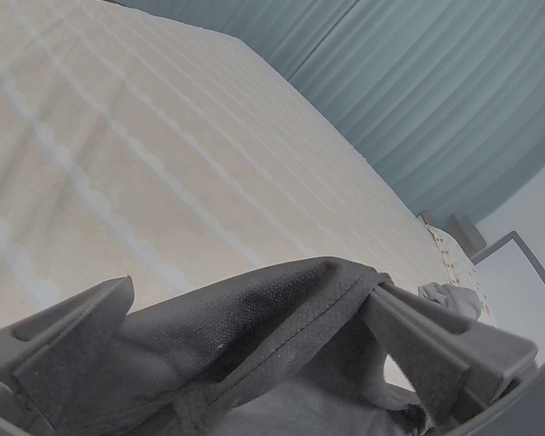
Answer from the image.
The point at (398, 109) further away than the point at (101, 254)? Yes.
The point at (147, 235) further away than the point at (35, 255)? Yes.
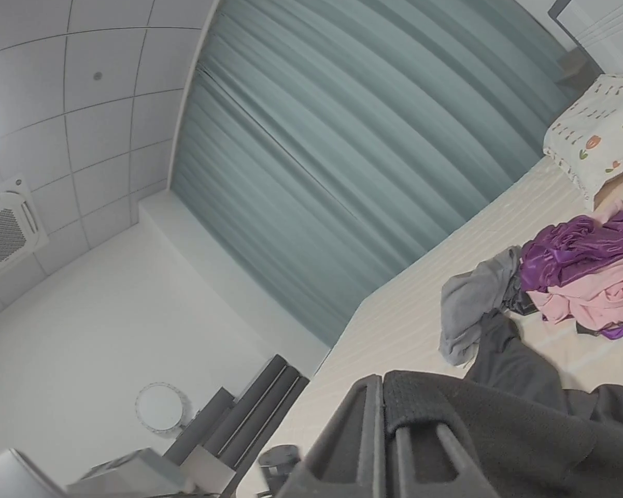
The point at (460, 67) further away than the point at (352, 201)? No.
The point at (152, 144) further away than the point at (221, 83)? Yes.
